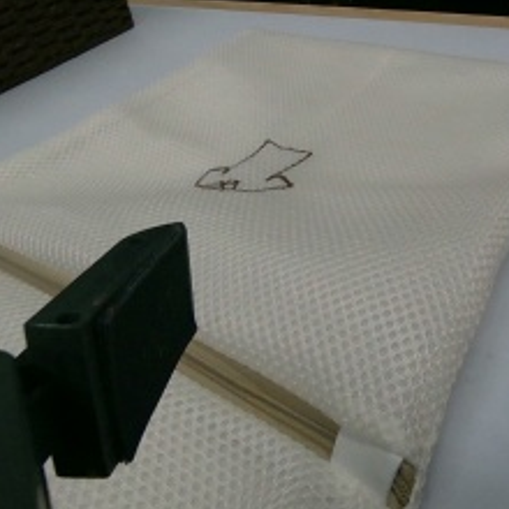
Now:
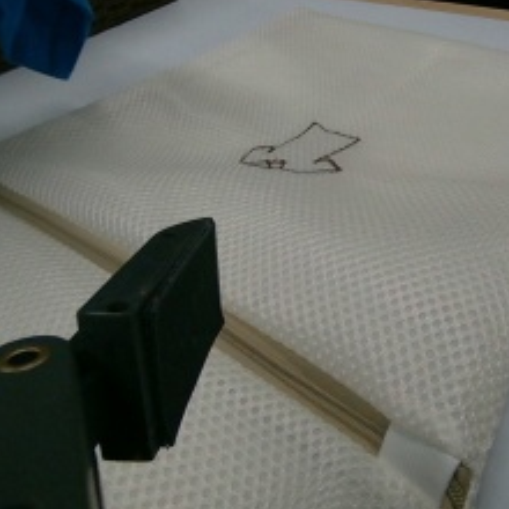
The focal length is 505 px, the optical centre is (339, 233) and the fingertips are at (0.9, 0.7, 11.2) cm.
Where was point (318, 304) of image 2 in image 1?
[267, 319]
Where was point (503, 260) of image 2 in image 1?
[441, 261]
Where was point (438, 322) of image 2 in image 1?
[379, 327]
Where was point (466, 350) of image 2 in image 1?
[406, 352]
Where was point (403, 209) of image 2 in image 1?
[351, 219]
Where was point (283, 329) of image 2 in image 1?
[235, 346]
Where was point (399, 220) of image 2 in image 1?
[345, 231]
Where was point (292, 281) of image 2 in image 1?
[242, 299]
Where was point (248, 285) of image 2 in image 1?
[201, 306]
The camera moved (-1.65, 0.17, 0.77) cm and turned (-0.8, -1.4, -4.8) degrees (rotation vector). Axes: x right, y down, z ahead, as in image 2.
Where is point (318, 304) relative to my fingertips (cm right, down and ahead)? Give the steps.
Match in image 1: (267, 319)
Lens distortion: small
With the camera's turn undone = (267, 319) rotated by (0.8, 1.4, 4.8) degrees = (273, 306)
Shift in x = 273 − 318 = -45 px
Pixels from centre = 273 − 339 = -66 px
Depth = (focal length × move right − pixels from centre × move ahead) / shift = (505 × (-1.65) − (-66) × 0.77) / (-45) = (-833.25 − (-50.82)) / (-45) = -782.43 / (-45) = 17.4 cm
Right of the camera = (x − centre x) × depth / focal length = (318 − 339) × 17.4 / 505 = -0.7 cm
Down from the camera = (y − centre y) × depth / focal length = (304 − 233) × 17.4 / 505 = 2.4 cm
From the fingertips = (right, down, depth) − fingertips = (-0.7, 2.4, 17.4) − (0.9, 0.7, 11.2) = (-1.6, 1.7, 6.2) cm
Between the fingers? no
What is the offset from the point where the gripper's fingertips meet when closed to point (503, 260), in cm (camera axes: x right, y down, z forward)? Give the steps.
Match in image 1: (441, 261)
Lens distortion: small
With the camera's turn undone = (441, 261) rotated by (0.8, 1.4, 4.8) degrees = (451, 263)
Shift in x = 451 − 503 = -52 px
Pixels from centre = 451 − 339 = 112 px
Depth = (focal length × move right − pixels from centre × move ahead) / shift = (505 × (-1.65) − 112 × 0.77) / (-52) = (-833.25 − 86.24) / (-52) = -919.49 / (-52) = 17.7 cm
Right of the camera = (x − centre x) × depth / focal length = (503 − 339) × 17.7 / 505 = 5.7 cm
Down from the camera = (y − centre y) × depth / focal length = (260 − 233) × 17.7 / 505 = 0.9 cm
From the fingertips = (right, down, depth) − fingertips = (5.7, 0.9, 17.7) − (0.9, 0.7, 11.2) = (4.8, 0.2, 6.5) cm
Between the fingers? no
